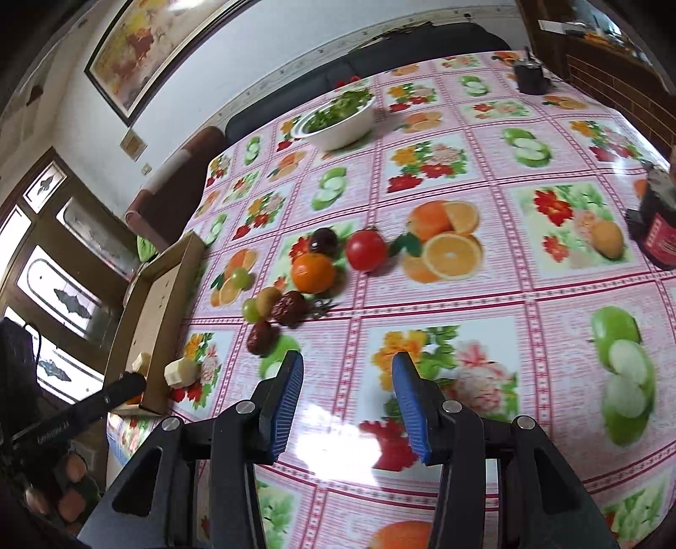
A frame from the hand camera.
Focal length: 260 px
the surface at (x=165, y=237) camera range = 120.6 cm
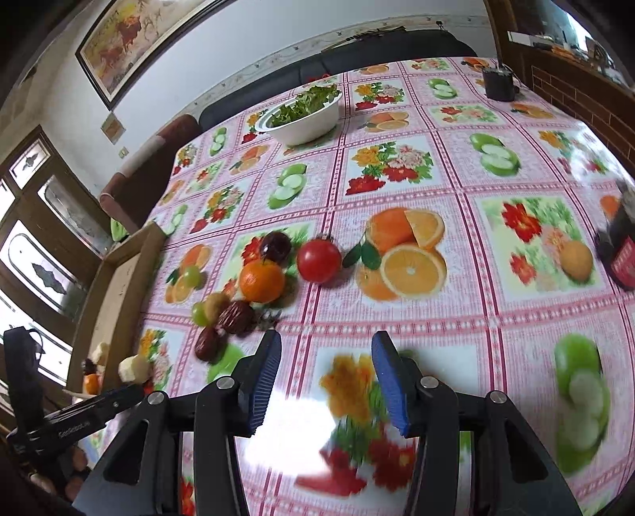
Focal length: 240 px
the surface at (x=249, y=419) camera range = 6.6 cm
